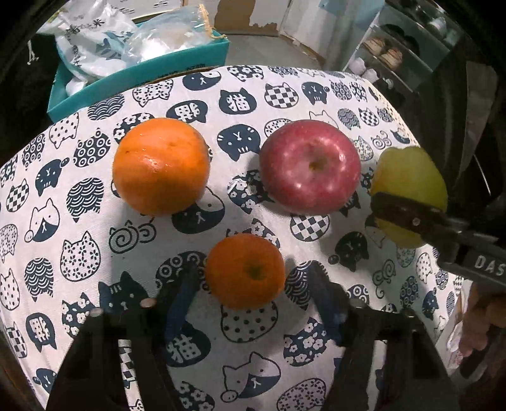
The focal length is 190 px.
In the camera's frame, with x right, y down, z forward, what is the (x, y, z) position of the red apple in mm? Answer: (37, -30, 115)
